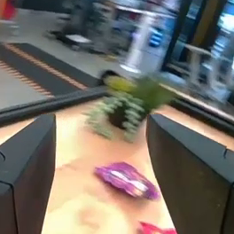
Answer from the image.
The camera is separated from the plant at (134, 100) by 510 mm.
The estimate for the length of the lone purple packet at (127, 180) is 84 mm.
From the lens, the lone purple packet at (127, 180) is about 368 mm away.
